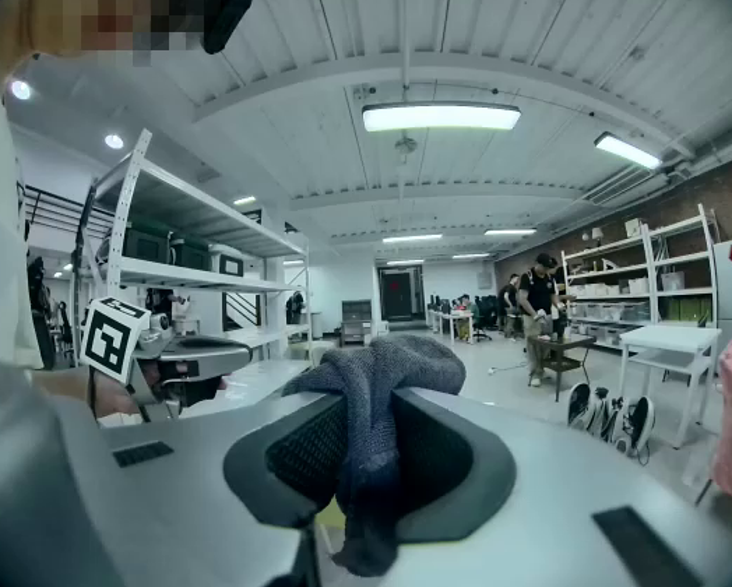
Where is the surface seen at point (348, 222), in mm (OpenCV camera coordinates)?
(-374, -1490, 4292)

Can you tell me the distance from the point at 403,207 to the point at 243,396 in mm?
3668

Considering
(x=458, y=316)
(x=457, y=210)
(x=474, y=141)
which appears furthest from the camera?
(x=458, y=316)

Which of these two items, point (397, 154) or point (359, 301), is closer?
point (397, 154)

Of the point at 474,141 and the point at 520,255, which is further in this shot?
the point at 520,255

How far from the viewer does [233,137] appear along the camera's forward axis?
163.5 cm

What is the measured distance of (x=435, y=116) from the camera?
3.999 ft

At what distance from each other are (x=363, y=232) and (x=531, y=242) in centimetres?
437.8

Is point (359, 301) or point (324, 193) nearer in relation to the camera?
point (324, 193)

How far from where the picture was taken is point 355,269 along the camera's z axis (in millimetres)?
5851

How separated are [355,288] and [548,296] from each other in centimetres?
449.0

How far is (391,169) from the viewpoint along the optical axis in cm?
249.8

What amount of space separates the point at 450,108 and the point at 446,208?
9.141 feet

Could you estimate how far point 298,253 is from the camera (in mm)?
2385

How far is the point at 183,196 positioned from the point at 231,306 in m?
5.261

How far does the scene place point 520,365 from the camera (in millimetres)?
3034

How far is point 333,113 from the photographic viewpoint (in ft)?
5.048

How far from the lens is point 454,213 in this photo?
3.929 metres

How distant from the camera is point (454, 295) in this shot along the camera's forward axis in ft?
20.160

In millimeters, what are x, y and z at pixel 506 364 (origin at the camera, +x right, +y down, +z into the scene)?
(2475, 1280, 3236)

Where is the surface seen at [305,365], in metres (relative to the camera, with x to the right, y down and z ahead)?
(-0.672, 0.799, 2.237)

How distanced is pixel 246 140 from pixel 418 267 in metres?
5.520

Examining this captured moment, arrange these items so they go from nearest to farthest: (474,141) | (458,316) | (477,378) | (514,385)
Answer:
1. (474,141)
2. (514,385)
3. (477,378)
4. (458,316)
